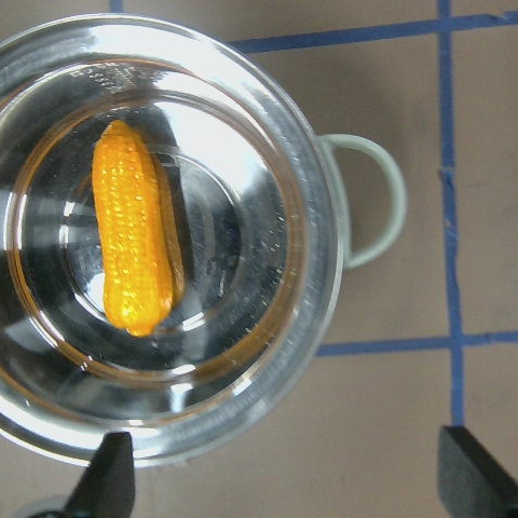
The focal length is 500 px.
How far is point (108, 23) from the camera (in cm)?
24.8
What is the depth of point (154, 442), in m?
0.28
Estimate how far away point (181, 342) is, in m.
0.36
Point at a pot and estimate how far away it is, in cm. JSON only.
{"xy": [1, 270], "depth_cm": 31.3}
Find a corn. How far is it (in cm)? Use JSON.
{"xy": [142, 263], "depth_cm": 31.4}
